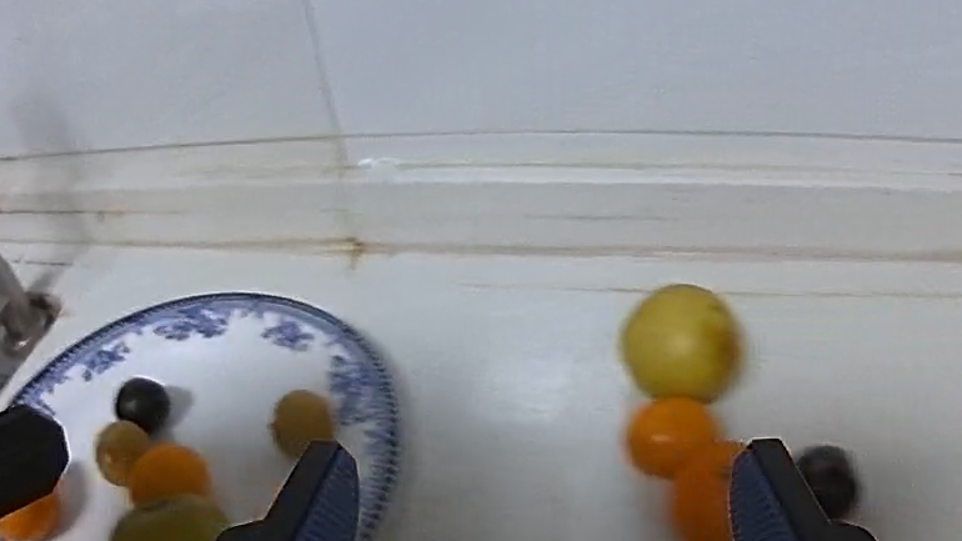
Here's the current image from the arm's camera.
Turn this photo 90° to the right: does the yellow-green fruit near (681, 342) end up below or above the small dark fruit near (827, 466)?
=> above
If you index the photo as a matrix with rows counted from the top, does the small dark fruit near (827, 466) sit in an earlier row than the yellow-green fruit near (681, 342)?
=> no
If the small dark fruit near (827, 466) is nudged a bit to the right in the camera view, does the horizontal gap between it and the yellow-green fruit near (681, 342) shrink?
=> no
